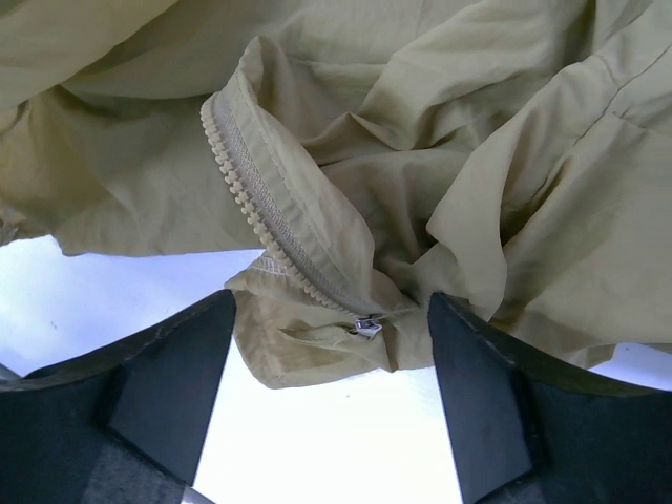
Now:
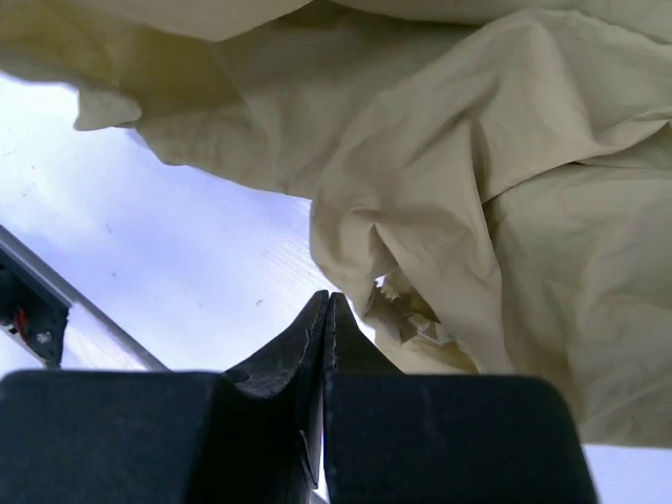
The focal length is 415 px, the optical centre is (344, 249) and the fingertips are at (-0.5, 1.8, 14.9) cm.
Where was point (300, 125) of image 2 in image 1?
[148, 196]
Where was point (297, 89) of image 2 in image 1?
[140, 170]
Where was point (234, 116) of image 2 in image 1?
[112, 203]
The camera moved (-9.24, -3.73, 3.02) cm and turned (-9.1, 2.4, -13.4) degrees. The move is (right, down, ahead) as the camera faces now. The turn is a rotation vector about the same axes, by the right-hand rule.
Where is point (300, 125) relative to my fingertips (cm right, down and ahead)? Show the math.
Same point in image 1: (148, 196)
Lens distortion: small
Without the rotation = (148, 196) rotated by (9.1, -2.4, 13.4) degrees = (144, 76)
Shift in x = 144 - 300 = -156 px
Pixels from centre = 144 - 344 = -200 px
Depth = (focal length * move right - pixels from centre * move ahead) / shift = (415 * (-9.24) - (-200) * 3.02) / (-156) = (-3834.6 - (-604)) / (-156) = -3230.6 / (-156) = 20.7 cm
Right of the camera = (x - centre x) * depth / focal length = (300 - 344) * 20.7 / 415 = -2.2 cm
Down from the camera = (y - centre y) * depth / focal length = (125 - 249) * 20.7 / 415 = -6.2 cm
From the fingertips = (right, down, depth) - fingertips = (-2.2, -6.2, 20.7) - (-0.5, 1.8, 14.9) = (-1.7, -8.0, 5.8) cm
Between the fingers? no
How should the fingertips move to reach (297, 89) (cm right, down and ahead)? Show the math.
Same point in image 1: (140, 170)
Lens distortion: small
Without the rotation = (140, 170) rotated by (9.1, -2.4, 13.4) degrees = (140, 45)
Shift in x = 140 - 297 = -157 px
Pixels from centre = 140 - 344 = -204 px
Depth = (focal length * move right - pixels from centre * move ahead) / shift = (415 * (-9.24) - (-204) * 3.02) / (-157) = (-3834.6 - (-616.08)) / (-157) = -3218.52 / (-157) = 20.5 cm
Right of the camera = (x - centre x) * depth / focal length = (297 - 344) * 20.5 / 415 = -2.3 cm
Down from the camera = (y - centre y) * depth / focal length = (89 - 249) * 20.5 / 415 = -7.9 cm
From the fingertips = (right, down, depth) - fingertips = (-2.3, -7.9, 20.5) - (-0.5, 1.8, 14.9) = (-1.8, -9.7, 5.6) cm
Between the fingers? no
